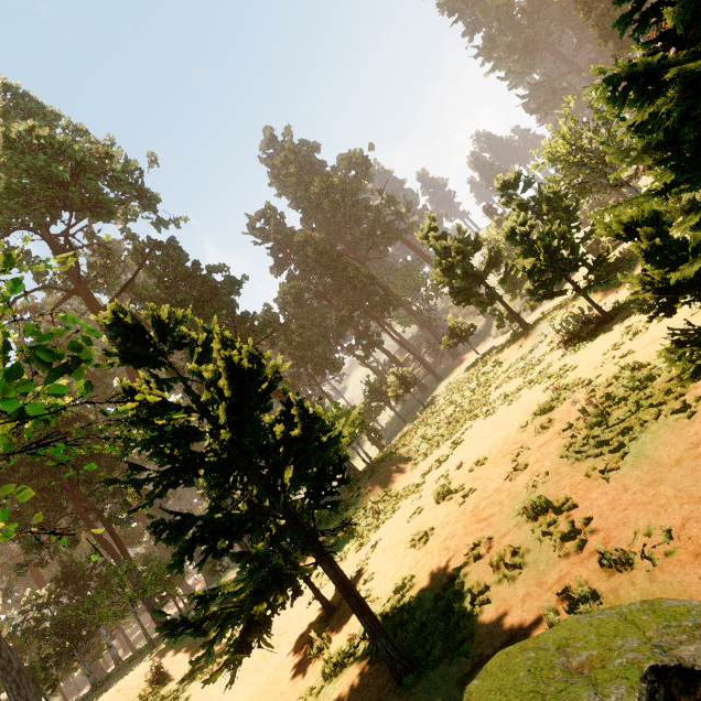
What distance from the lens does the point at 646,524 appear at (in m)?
5.14

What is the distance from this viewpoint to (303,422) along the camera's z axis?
18.7ft

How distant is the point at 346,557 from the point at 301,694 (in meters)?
6.81

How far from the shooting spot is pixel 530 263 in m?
14.9

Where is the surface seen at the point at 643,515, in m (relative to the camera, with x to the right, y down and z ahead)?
(4.41, 2.48, 5.31)

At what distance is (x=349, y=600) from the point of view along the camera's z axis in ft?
20.9

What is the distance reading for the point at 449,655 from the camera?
589 centimetres

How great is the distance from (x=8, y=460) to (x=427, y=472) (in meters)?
14.2

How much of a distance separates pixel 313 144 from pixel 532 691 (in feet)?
250

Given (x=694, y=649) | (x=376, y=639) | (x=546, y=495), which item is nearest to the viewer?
(x=694, y=649)

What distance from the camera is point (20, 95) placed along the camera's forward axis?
103 ft

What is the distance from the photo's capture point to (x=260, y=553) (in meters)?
4.83

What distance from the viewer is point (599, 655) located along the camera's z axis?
3385 mm

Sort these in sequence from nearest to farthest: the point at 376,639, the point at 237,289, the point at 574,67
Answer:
the point at 376,639 < the point at 237,289 < the point at 574,67

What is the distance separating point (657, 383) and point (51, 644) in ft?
113

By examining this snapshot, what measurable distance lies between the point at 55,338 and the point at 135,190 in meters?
24.1

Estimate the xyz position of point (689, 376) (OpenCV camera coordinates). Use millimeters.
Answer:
(5025, 381, 5225)

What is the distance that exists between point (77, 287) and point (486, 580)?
3474cm

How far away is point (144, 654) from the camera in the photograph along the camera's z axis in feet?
69.4

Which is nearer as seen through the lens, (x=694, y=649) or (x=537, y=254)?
(x=694, y=649)

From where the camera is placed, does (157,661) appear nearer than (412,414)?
Yes

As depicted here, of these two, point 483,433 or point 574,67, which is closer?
point 483,433

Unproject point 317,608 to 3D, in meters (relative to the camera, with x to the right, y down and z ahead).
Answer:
(-1.13, 9.02, 12.32)
